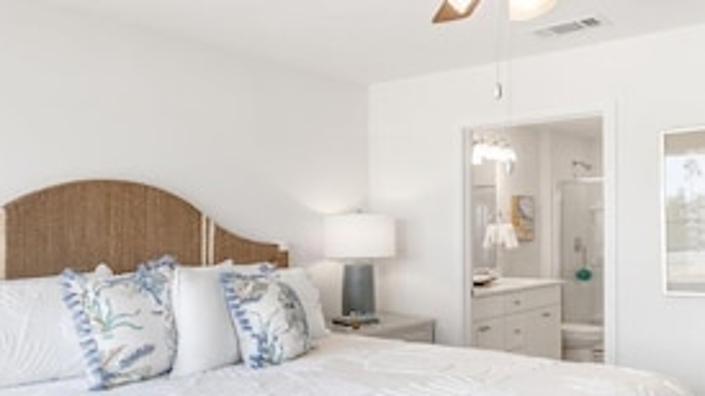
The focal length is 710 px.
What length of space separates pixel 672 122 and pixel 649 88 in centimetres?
22

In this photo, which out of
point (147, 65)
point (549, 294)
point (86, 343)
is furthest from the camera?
point (549, 294)

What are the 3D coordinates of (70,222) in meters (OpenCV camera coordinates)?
(-1.23, 0.12, 3.09)

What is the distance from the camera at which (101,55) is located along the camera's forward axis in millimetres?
3353

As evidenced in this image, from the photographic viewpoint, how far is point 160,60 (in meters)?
3.60

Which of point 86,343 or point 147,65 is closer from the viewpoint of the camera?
point 86,343

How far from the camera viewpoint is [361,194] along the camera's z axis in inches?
190

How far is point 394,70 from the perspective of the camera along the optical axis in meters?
4.49

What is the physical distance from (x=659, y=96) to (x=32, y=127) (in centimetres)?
303

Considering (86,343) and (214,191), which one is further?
(214,191)

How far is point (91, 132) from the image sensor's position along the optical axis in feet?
10.8

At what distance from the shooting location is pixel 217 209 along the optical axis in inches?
150

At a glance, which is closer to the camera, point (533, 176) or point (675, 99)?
point (675, 99)

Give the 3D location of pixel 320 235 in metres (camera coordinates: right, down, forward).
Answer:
(-0.20, 0.25, 4.44)

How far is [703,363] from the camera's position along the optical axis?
11.5ft

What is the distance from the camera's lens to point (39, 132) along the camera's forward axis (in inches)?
122

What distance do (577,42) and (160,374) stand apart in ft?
9.05

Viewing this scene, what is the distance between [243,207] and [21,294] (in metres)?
1.59

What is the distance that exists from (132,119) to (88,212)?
1.78 ft

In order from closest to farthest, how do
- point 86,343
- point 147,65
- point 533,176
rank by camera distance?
point 86,343
point 147,65
point 533,176

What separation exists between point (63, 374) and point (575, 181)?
574 cm

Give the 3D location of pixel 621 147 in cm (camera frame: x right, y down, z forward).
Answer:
(142, -25, 380)

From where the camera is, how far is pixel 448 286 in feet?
14.9
